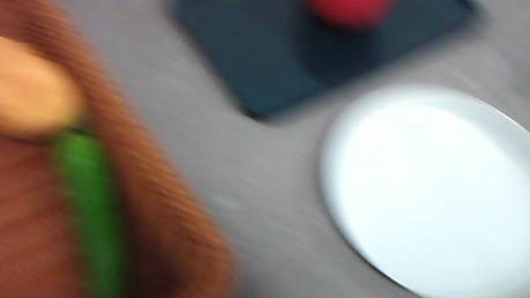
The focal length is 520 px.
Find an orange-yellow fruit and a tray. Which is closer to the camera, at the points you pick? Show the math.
Orange-yellow fruit: at (15, 89), depth ≈ 34.0 cm
Tray: at (275, 46), depth ≈ 47.2 cm
Depths: 34.0 < 47.2
Closer to the camera: orange-yellow fruit
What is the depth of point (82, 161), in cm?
34.8
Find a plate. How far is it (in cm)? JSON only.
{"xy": [448, 196], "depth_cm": 41.8}
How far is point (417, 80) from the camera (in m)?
0.478
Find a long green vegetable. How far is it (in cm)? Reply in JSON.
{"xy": [92, 225], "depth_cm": 33.7}
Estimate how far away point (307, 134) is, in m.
0.435
